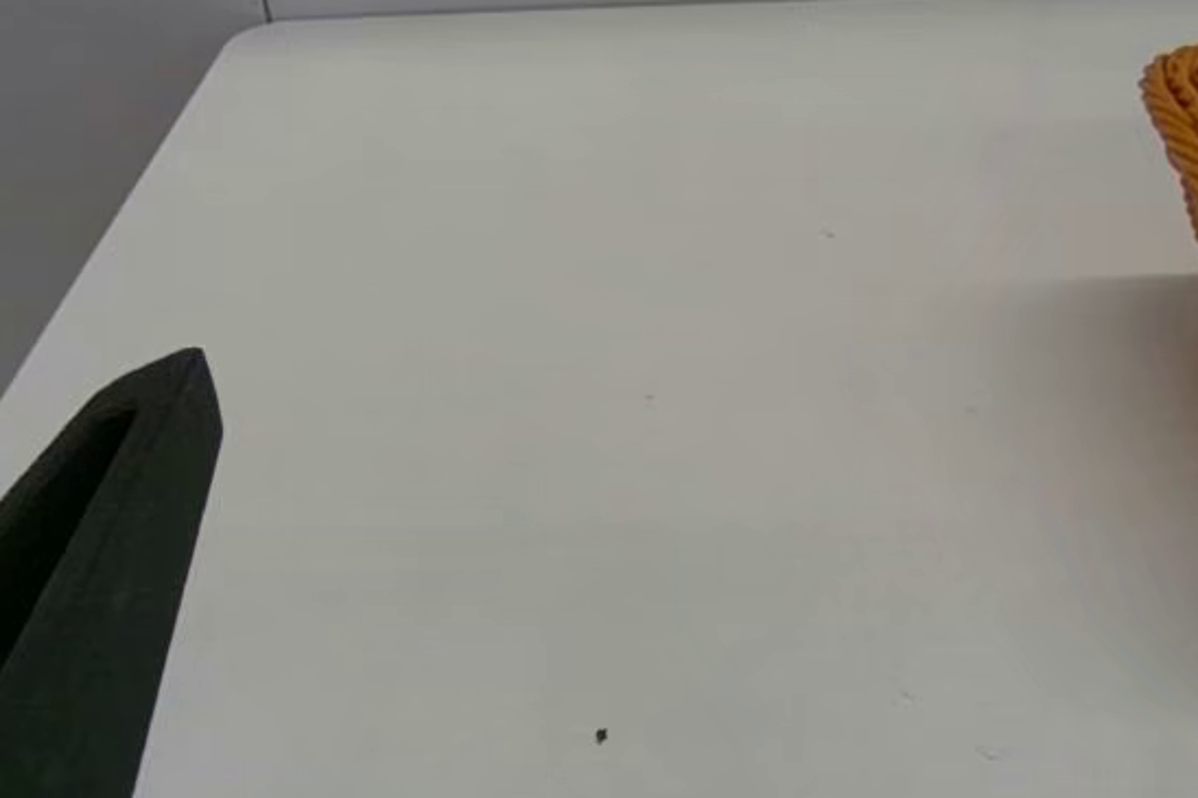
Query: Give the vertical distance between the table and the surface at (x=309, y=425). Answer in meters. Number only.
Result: 0.000
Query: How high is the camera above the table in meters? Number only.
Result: 0.291
